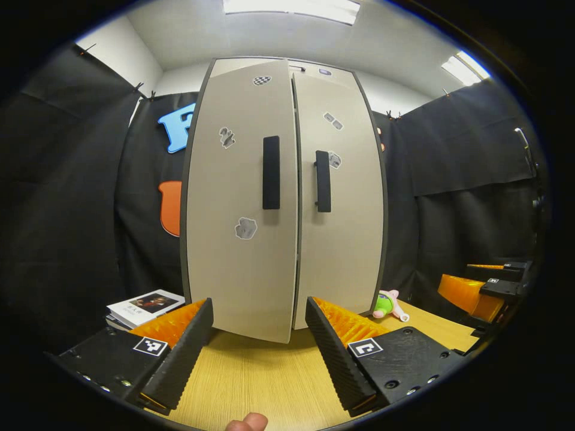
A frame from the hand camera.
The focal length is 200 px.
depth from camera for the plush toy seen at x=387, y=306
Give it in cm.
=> 56.9
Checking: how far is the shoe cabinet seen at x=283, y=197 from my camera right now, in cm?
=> 32.2
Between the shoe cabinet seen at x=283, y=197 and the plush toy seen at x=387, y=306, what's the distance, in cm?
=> 61.8
